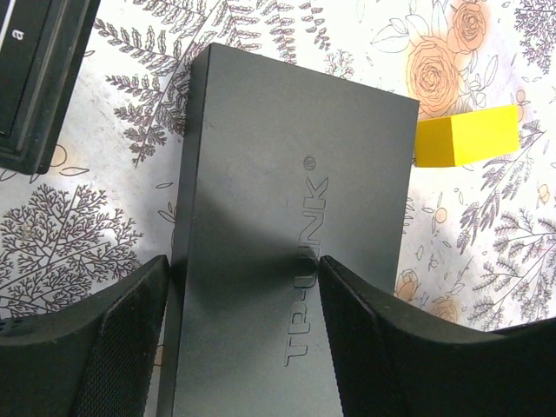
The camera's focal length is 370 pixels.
Is pixel (34,217) farther from the camera than pixel (302,355), or is it the other way around?
Pixel (302,355) is more distant.

Is pixel (439,243) further away from the camera than pixel (5,223)?
yes

In terms of distance to the camera, which is greater: pixel (454,108) or pixel (75,286)?
My answer is pixel (454,108).

does the camera sit more than 41 cm from pixel (420,52)
no

Not the pixel distance, the real one: how far is pixel (439,243) from pixel (454,108)? Measure in cm. Round it.
Around 8 cm.

